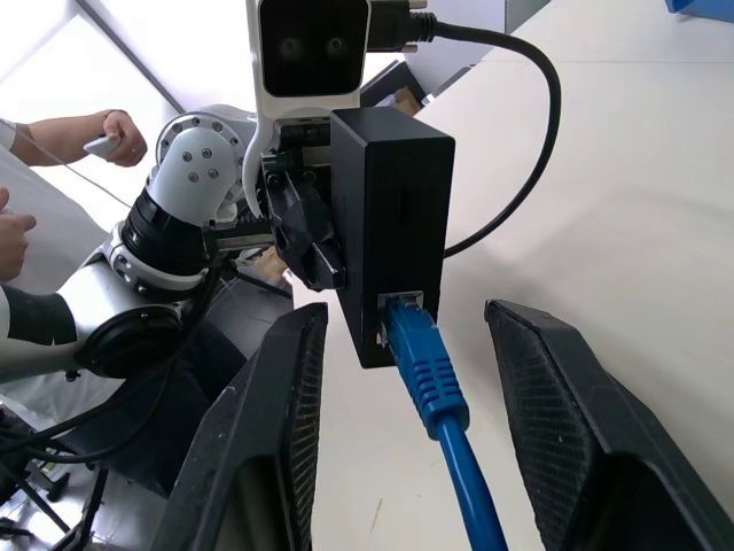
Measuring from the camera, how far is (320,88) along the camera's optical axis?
166 millimetres

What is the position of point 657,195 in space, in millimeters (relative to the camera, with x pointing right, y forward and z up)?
(181, 274, 48)

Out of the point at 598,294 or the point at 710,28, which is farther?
the point at 710,28

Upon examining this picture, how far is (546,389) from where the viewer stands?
0.07 meters

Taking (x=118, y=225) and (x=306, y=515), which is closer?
(x=306, y=515)

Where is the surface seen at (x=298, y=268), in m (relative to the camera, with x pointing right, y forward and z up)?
(-0.021, 0.153, 0.002)

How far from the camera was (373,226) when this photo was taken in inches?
4.34

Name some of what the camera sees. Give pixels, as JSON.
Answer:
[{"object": "blue Ethernet cable", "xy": [430, 379]}]

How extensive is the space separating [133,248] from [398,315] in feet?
0.70

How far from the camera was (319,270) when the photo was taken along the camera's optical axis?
13.8cm

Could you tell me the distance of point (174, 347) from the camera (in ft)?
0.96

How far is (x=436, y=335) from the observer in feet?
0.34

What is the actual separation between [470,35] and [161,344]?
0.24 metres

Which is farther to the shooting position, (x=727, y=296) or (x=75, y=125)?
(x=75, y=125)

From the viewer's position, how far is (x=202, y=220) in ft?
0.88

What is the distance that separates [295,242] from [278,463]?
0.10 meters

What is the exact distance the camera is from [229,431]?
0.200 feet

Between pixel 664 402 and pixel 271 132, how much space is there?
0.20 meters
